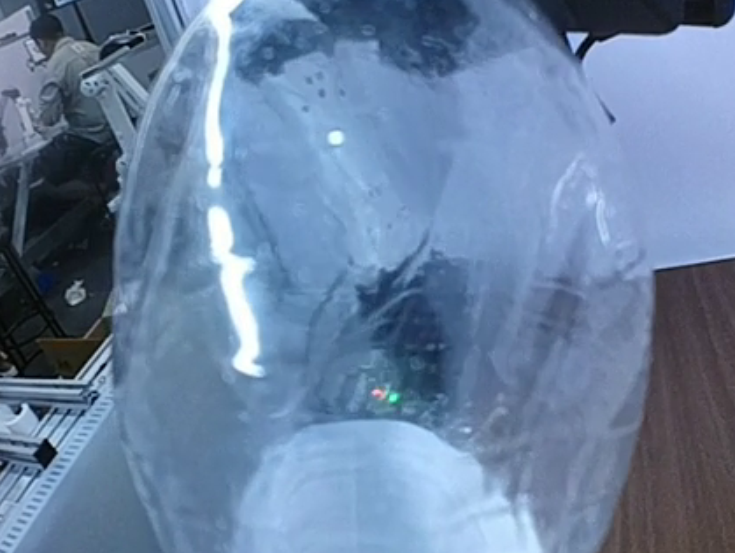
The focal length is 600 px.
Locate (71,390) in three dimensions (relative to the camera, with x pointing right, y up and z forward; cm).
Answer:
(-39.9, -15.8, 72.8)

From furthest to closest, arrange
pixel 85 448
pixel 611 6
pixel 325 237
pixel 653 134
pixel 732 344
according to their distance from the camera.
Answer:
pixel 85 448 > pixel 653 134 > pixel 732 344 > pixel 611 6 > pixel 325 237

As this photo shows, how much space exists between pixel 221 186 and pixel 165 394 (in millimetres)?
22

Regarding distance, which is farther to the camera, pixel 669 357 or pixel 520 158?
pixel 669 357

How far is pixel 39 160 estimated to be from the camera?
300.5 centimetres

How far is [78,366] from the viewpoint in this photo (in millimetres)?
1457

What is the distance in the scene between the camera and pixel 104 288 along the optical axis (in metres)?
2.931

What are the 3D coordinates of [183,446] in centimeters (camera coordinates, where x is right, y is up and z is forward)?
(-1.9, -1.7, 5.7)

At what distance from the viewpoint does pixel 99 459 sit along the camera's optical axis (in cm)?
62.0

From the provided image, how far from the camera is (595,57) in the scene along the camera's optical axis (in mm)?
546

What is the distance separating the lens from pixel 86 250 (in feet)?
11.157

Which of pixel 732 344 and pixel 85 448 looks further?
pixel 85 448

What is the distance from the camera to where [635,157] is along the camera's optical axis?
592 millimetres

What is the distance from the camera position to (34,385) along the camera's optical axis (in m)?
0.772

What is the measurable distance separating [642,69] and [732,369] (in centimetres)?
30.8

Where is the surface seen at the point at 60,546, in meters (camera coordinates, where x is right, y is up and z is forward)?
(-0.314, -0.282, 0.516)

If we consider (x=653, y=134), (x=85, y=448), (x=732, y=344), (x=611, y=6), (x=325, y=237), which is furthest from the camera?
(x=85, y=448)

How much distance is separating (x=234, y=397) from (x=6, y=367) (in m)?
2.897

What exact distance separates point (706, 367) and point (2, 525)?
29.74 inches

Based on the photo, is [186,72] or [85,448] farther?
[85,448]

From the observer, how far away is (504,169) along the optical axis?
54mm

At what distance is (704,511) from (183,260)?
43.8 centimetres

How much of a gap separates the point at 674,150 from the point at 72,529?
754 mm
